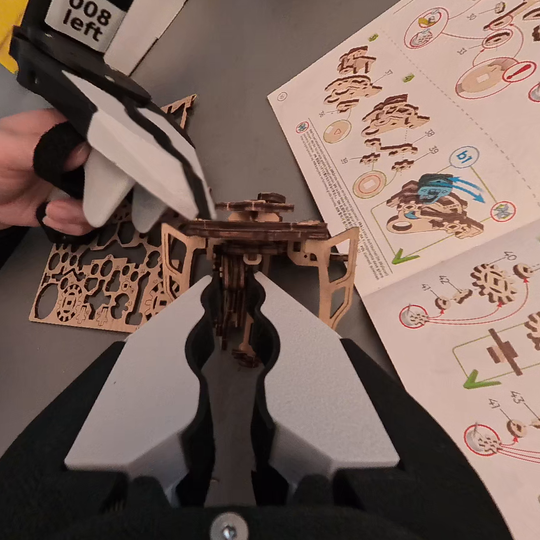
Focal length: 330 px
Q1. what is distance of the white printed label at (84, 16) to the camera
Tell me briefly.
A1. Estimated at 19.9 cm.

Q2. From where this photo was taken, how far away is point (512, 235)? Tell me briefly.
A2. Looks like 13.6 cm.

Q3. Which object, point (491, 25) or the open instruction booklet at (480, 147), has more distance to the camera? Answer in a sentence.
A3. The more distant is point (491, 25).

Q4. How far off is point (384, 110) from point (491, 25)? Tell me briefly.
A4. Close to 5.4 cm.

